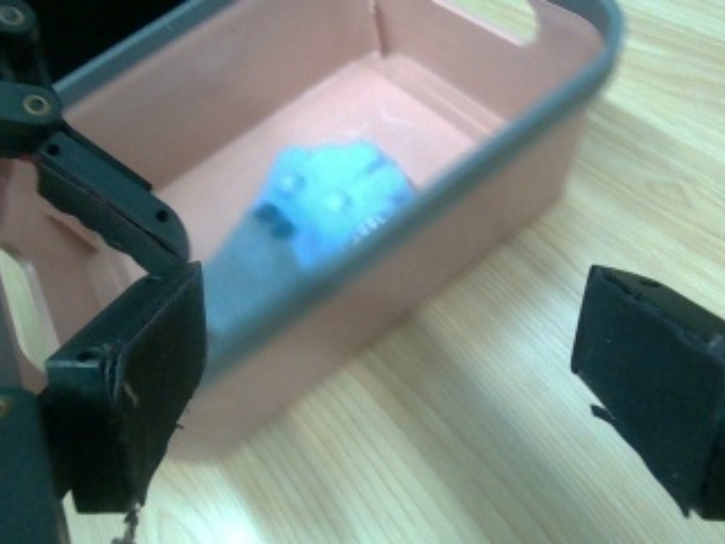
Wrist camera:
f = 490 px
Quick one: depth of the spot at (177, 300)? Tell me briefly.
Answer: 3.2 in, roughly.
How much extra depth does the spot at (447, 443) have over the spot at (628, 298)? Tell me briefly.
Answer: Looks like 4.9 in.
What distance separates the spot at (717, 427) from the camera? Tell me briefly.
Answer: It's about 2.6 in away.
